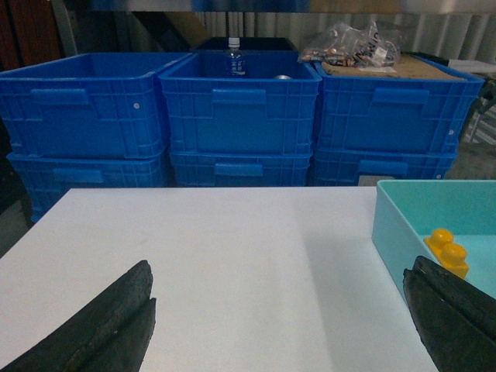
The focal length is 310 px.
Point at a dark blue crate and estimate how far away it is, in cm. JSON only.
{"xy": [195, 170], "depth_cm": 69.6}
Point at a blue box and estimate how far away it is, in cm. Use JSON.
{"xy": [256, 114], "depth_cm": 62.7}
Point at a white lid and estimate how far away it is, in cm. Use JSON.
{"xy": [233, 40], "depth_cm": 86.6}
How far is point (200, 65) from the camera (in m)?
0.928
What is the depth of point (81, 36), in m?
0.990
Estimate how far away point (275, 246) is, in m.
0.490
